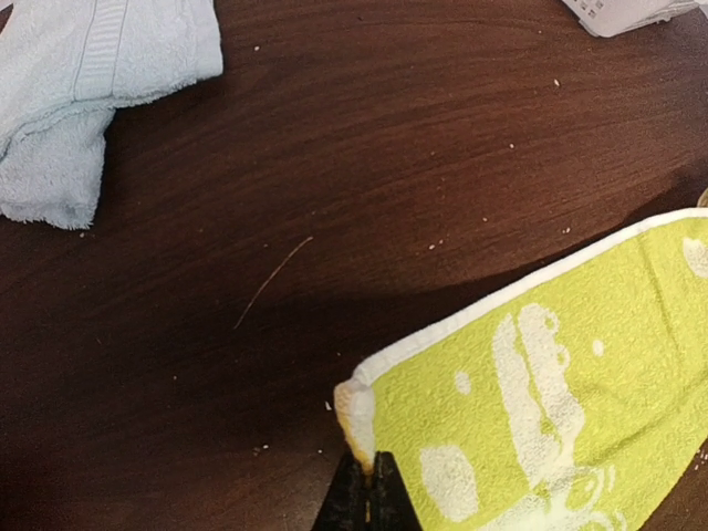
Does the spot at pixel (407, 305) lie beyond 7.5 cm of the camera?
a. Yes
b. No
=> a
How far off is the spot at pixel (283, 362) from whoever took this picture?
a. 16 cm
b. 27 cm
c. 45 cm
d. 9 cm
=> a
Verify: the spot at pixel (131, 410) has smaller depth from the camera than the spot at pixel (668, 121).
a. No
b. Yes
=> b
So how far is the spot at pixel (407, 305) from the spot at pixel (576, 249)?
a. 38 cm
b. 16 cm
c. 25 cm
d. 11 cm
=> d
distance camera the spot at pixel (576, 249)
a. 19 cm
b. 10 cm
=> a
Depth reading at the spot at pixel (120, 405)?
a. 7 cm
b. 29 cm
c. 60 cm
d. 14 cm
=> d
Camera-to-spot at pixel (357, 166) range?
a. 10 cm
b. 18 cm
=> b
